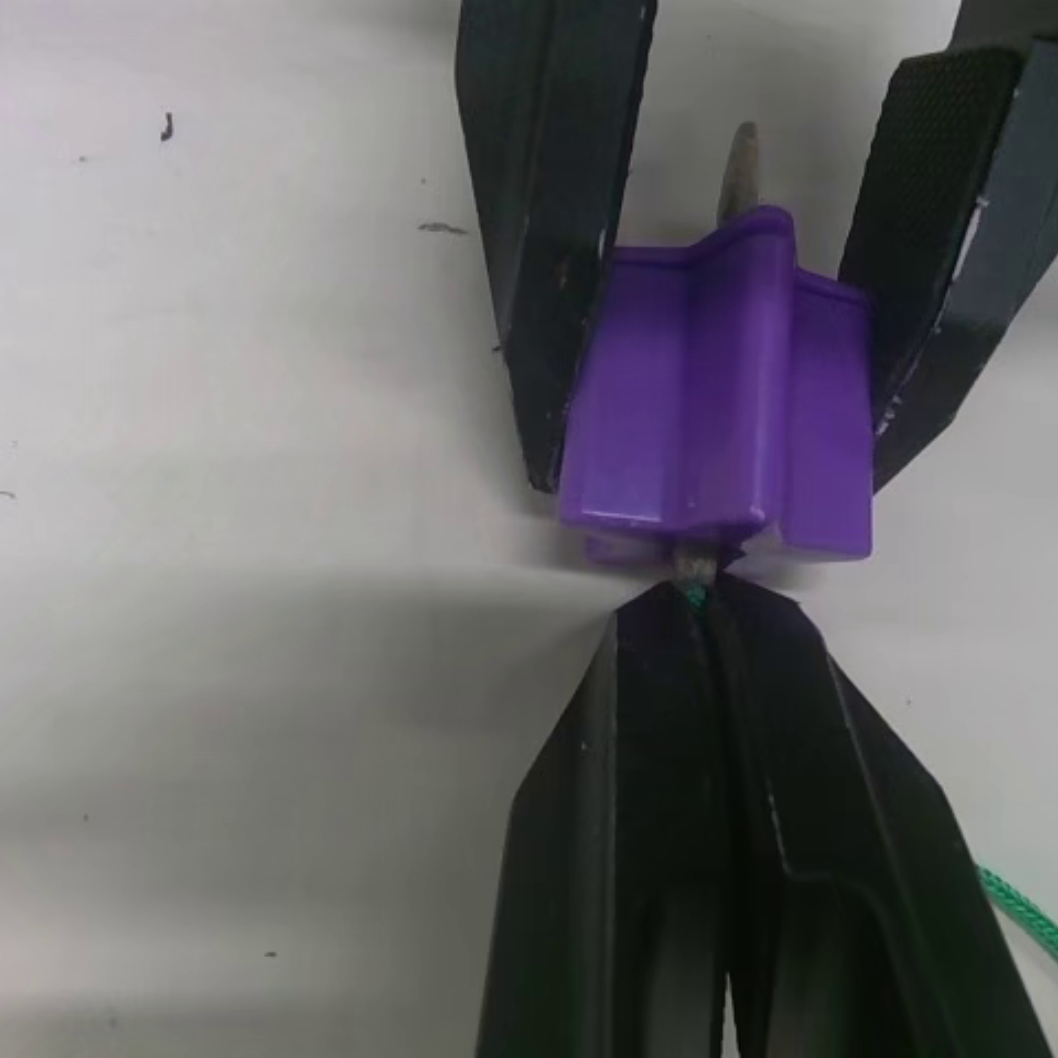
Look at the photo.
The physical width of the purple block comes out to 0.029 m.
